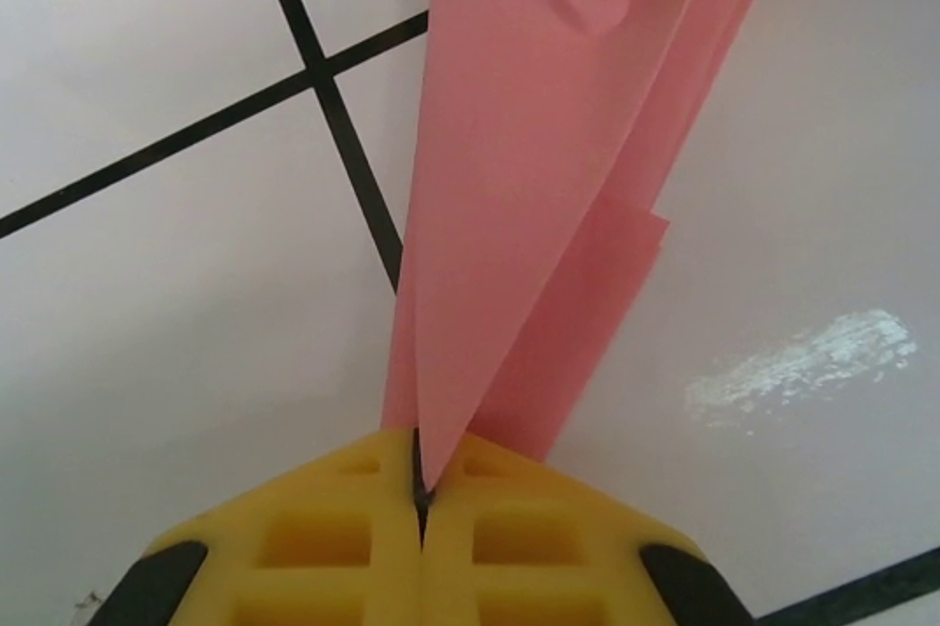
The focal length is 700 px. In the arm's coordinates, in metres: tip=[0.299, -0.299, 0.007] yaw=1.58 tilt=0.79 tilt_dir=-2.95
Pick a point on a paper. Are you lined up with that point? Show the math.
Paper: at (576, 60)
Spot straight below the gripper: (429, 466)
Error right in the image ~ 0.025 m
Error up in the image ~ 0.057 m
Image right, in the arm's axes = (cos(yaw), sin(yaw)) = (cos(1.58), sin(1.58)) = (-0.009, 1.000)
Image up, in the arm's axes = (-sin(yaw), cos(yaw)) = (-1.000, -0.009)
Move = error right * image right + error up * image up = 0.025 * (-0.009, 1.000) + 0.057 * (-1.000, -0.009) = (-0.057, 0.024) m
Target = tip + move = (0.299, -0.299) + (-0.057, 0.024) = (0.242, -0.275) m
Length of the move = sqrt((-0.057)**2 + 0.024**2) = 0.062 m
Lined up (within 0.02 m)? 0.062 >= 0.02, so no
